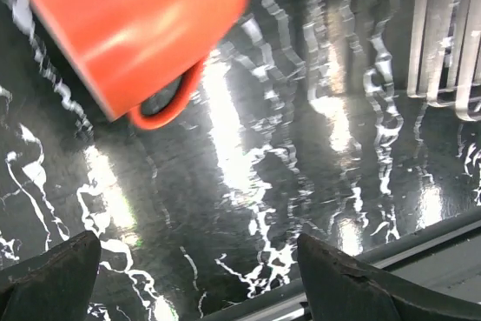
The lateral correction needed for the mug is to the left.
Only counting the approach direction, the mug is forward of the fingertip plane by 7.9 cm.
